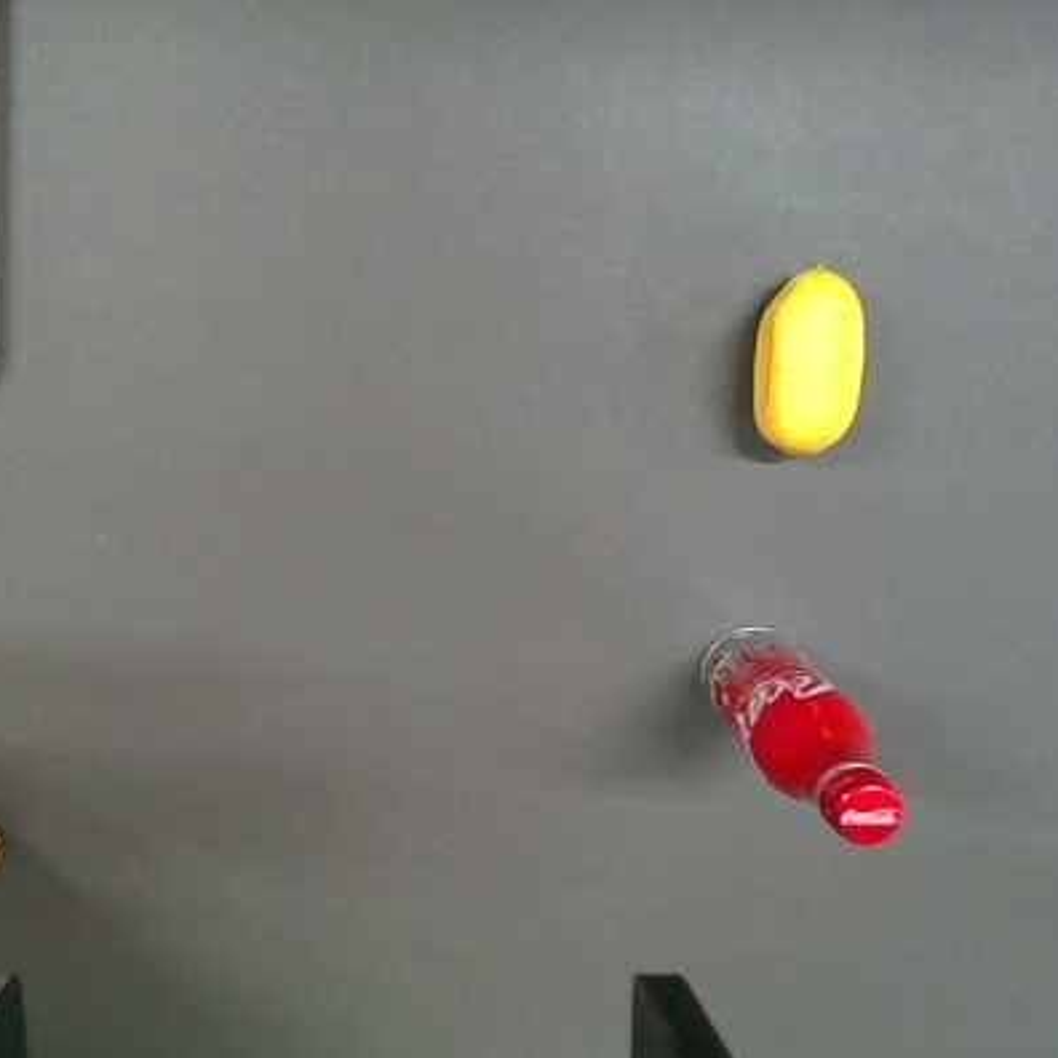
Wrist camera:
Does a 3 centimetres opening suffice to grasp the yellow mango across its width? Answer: no
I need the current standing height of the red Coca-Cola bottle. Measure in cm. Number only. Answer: 18.9
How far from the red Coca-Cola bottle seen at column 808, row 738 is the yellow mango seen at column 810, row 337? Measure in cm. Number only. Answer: 18.9
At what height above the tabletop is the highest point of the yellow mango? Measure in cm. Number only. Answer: 5.0
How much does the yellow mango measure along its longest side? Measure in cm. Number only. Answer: 8.5
